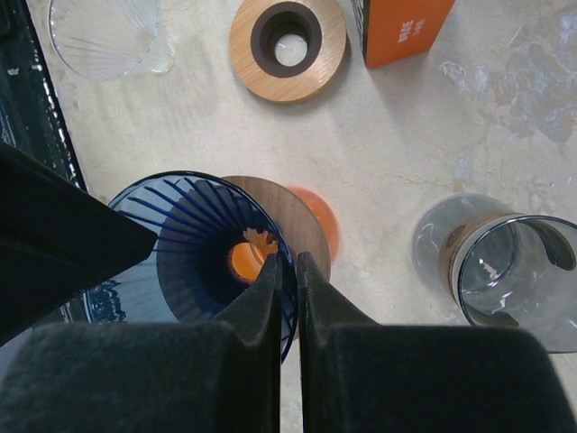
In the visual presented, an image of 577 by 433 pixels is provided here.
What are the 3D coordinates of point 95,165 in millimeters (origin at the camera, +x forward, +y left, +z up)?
(368, 209, 58)

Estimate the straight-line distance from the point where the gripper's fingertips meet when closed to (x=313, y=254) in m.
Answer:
0.04

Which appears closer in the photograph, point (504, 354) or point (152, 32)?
point (504, 354)

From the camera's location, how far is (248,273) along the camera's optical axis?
0.21 m

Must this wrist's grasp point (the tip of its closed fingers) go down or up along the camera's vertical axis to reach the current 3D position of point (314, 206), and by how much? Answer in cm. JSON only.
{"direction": "up", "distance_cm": 2.9}

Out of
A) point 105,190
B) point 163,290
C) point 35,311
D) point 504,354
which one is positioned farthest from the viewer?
point 105,190

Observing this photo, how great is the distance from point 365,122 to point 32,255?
265mm

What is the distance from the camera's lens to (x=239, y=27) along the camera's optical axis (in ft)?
0.98

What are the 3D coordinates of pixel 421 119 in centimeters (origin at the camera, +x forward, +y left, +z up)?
(30.1, -10.8, 8.7)

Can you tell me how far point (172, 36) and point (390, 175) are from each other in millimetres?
247

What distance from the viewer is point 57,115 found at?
14.54 inches

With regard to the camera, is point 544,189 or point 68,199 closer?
point 68,199

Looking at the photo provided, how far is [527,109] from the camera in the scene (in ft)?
0.93

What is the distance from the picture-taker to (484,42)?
0.939ft

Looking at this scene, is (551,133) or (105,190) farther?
(105,190)

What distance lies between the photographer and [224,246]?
20.6 centimetres

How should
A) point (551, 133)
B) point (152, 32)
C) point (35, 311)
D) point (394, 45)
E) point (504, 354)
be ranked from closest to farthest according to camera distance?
point (504, 354) < point (35, 311) < point (394, 45) < point (551, 133) < point (152, 32)

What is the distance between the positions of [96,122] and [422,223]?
337mm

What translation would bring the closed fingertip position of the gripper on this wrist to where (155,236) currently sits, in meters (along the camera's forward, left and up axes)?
(0.011, 0.062, 0.009)

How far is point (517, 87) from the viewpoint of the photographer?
11.19 inches

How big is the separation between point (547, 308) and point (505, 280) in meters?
0.10

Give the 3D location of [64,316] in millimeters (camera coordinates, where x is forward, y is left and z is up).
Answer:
(382, 251, -104)

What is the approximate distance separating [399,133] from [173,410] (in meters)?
0.31

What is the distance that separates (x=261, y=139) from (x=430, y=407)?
1.039 feet

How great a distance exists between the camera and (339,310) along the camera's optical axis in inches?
3.34

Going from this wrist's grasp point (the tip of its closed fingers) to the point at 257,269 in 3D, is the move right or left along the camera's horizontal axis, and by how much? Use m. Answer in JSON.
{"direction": "left", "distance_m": 0.021}

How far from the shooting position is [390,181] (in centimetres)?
31.0
